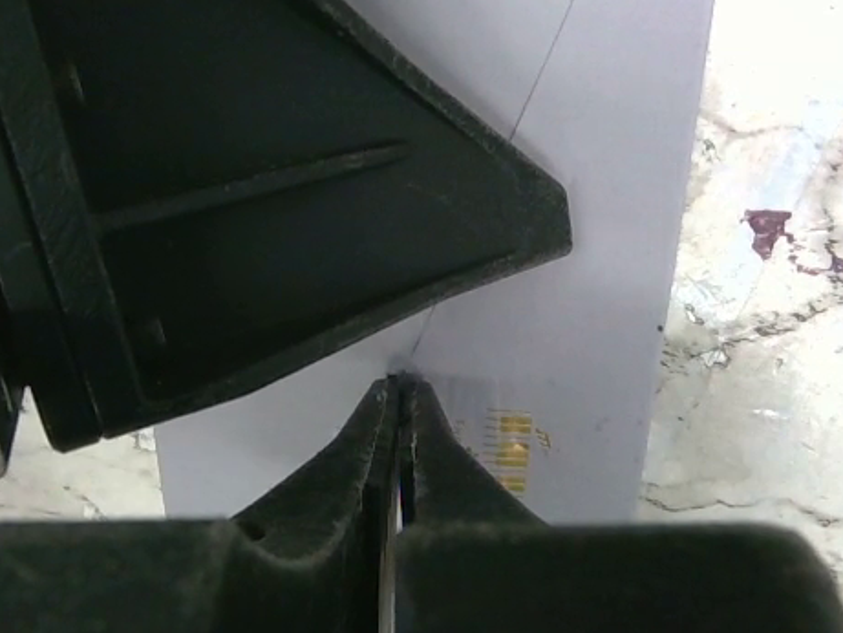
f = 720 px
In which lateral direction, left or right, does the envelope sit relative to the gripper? Right.
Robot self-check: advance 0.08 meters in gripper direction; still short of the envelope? Nope.
